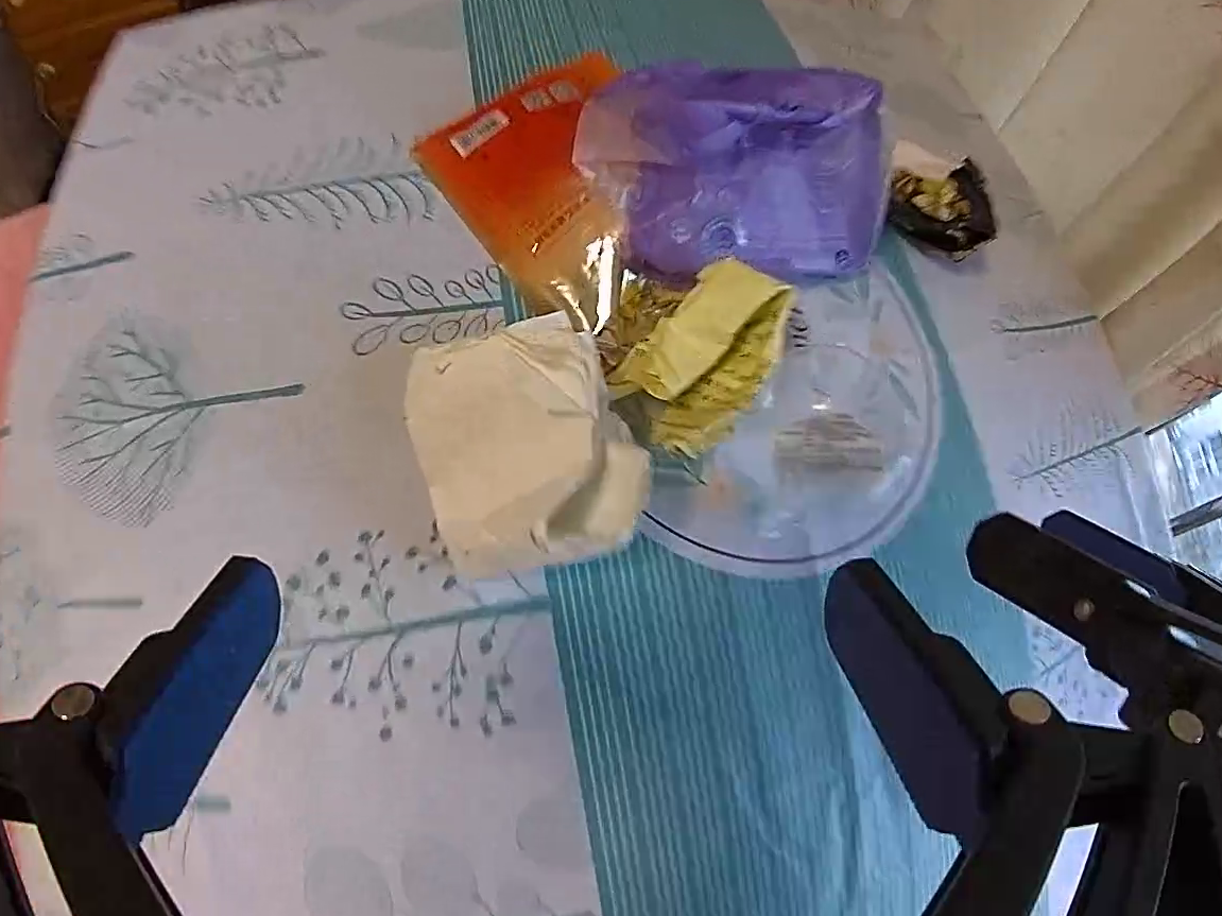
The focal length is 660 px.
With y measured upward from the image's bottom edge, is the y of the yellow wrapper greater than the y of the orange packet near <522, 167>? no
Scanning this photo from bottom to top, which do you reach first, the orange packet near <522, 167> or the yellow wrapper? the yellow wrapper
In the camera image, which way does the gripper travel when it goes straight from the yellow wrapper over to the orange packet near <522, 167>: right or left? left
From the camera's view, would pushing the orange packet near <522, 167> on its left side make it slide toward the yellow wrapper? yes
